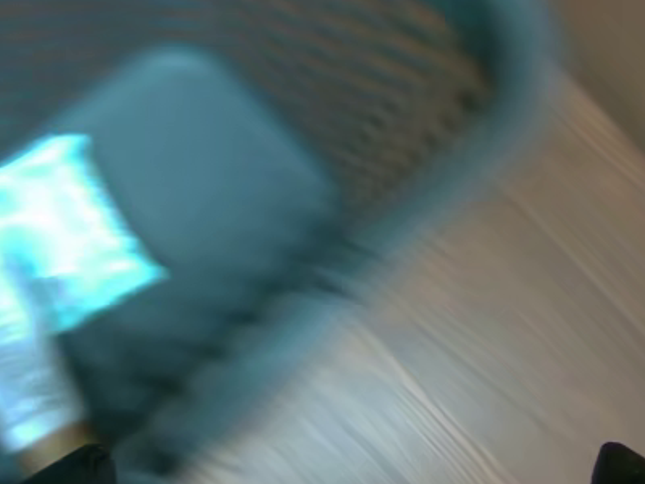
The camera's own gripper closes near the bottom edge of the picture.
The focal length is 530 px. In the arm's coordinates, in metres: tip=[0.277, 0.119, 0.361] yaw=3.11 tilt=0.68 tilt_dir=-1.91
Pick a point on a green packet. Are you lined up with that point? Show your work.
Green packet: pixel (63, 236)
Where the gripper would land if lowered straight down: (239, 401)
Error right in the picture: about -0.144 m
Error up in the picture: about 0.128 m
Picture right, in the arm's axes = (cos(yaw), sin(yaw)) = (cos(3.11), sin(3.11)) = (-1.000, 0.032)
Picture up, in the arm's axes = (-sin(yaw), cos(yaw)) = (-0.032, -1.000)
Move = error right * picture right + error up * picture up = -0.144 * (-1.000, 0.032) + 0.128 * (-0.032, -1.000) = (0.140, -0.133) m
New position = tip + move = (0.277, 0.119) + (0.140, -0.133) = (0.417, -0.014) m
Distance to move = sqrt(0.140^2 + (-0.133)^2) = 0.193 m
Lined up (within 0.02 m)? 0.193 >= 0.02, so no
